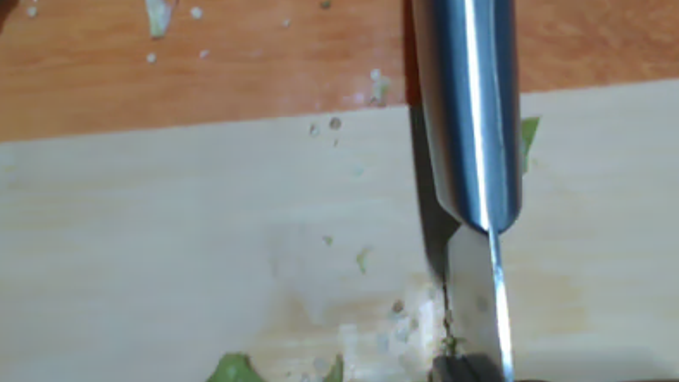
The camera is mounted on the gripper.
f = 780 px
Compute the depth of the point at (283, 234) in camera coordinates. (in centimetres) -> That's 26 centimetres.
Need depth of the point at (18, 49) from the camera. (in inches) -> Roughly 12 inches.
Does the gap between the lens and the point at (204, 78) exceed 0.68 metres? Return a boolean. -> false
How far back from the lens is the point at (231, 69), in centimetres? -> Close to 29 centimetres.
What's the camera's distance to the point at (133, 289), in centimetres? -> The camera is 26 centimetres from the point at (133, 289).
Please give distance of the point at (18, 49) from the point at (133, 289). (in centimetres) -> The distance is about 11 centimetres.
